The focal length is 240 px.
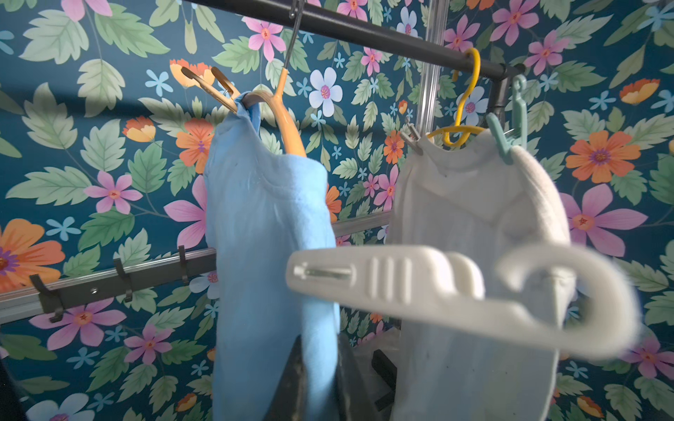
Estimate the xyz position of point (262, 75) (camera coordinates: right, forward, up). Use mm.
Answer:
(-110, 411, 223)

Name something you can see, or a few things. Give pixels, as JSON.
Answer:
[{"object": "blue t-shirt", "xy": [269, 237]}]

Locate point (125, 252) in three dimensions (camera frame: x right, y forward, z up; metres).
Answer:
(-0.309, 0.365, -0.058)

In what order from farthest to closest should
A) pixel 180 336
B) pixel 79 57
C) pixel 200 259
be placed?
pixel 180 336 > pixel 200 259 > pixel 79 57

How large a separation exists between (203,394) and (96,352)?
0.735 ft

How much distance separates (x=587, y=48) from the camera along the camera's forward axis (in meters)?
0.435

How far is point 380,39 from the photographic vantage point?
0.236 metres

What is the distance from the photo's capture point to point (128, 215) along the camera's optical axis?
0.358 meters

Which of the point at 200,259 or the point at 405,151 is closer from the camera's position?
the point at 200,259

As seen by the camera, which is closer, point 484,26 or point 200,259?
point 200,259

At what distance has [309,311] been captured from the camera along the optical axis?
0.080 m

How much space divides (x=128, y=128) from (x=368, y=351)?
31.07 inches

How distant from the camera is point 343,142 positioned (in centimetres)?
55.2

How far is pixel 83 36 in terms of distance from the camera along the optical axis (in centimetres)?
28.9

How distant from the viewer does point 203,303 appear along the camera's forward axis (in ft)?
1.532

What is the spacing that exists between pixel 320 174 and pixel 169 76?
1.192 feet

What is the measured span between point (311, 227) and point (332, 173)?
18.55 inches

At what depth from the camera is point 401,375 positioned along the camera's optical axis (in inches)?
16.92
